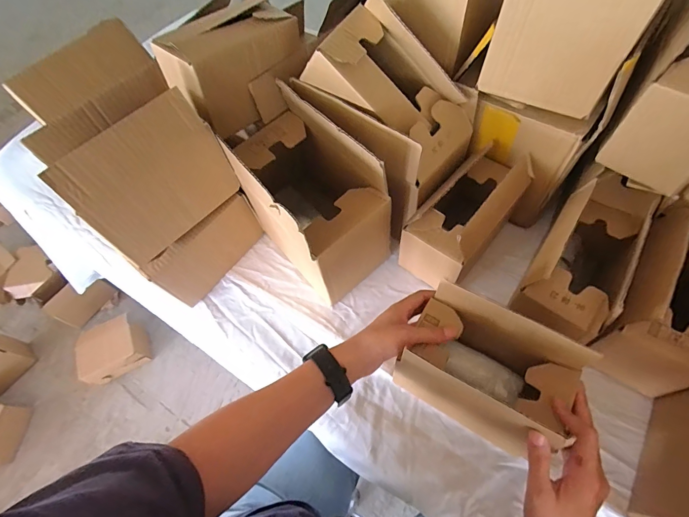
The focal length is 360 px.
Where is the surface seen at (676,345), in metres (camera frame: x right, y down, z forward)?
(0.357, 0.093, 0.386)

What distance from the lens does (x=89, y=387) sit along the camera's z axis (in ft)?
3.712

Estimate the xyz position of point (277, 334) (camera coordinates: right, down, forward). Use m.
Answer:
(-0.104, 0.118, 0.554)

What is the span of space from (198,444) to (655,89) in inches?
22.13

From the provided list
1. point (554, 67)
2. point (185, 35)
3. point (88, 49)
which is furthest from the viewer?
point (88, 49)

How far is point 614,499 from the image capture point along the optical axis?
41.9cm

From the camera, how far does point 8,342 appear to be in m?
1.097

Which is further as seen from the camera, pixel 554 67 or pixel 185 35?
pixel 185 35

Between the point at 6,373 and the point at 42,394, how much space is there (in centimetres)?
12.1

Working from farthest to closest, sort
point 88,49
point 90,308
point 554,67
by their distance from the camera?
point 90,308, point 88,49, point 554,67

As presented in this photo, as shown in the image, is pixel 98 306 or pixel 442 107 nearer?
pixel 442 107

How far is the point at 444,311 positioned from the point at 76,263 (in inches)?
44.93

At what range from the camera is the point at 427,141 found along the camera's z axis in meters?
0.461

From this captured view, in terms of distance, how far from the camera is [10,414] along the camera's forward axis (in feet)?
3.396

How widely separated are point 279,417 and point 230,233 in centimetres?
31.2

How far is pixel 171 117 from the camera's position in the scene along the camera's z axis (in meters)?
0.416

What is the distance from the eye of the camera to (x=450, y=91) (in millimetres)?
479

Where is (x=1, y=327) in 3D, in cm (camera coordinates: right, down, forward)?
(-121.4, 24.5, 126.8)

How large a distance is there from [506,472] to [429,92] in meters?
0.496

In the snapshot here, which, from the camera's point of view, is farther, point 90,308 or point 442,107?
point 90,308

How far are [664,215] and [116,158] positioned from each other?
2.189 feet

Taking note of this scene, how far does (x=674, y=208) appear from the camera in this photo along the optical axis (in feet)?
1.435

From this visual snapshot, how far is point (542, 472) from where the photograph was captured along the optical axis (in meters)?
0.329
